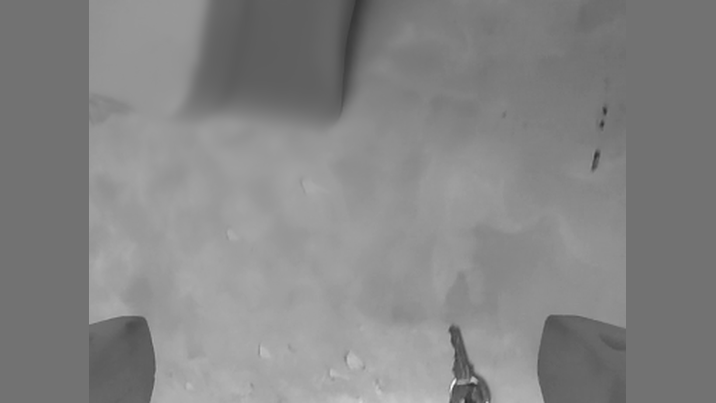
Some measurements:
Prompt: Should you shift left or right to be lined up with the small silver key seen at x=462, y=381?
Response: right

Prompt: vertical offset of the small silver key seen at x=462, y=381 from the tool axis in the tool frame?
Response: 0.091 meters down

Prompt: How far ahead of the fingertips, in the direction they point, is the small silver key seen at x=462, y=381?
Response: approximately 0.068 meters

